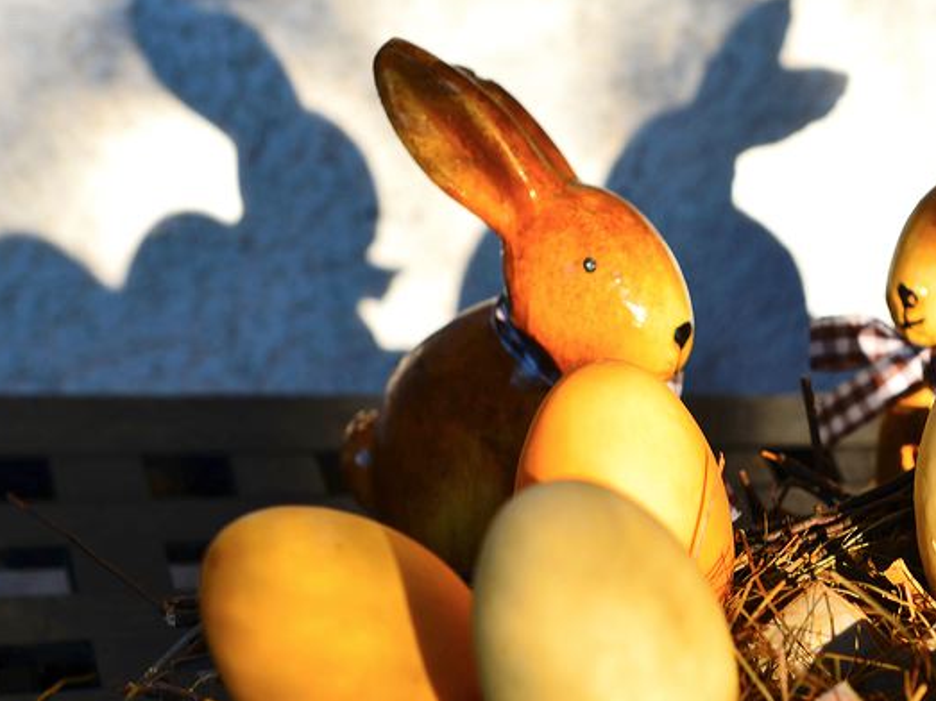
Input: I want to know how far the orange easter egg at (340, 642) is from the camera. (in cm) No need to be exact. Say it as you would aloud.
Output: Forty centimetres
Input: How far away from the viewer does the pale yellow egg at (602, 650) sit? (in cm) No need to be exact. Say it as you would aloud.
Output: Thirty-eight centimetres
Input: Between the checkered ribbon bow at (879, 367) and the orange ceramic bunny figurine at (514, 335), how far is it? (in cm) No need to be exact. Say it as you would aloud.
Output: Twelve centimetres
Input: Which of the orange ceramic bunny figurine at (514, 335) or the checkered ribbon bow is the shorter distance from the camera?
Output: The orange ceramic bunny figurine
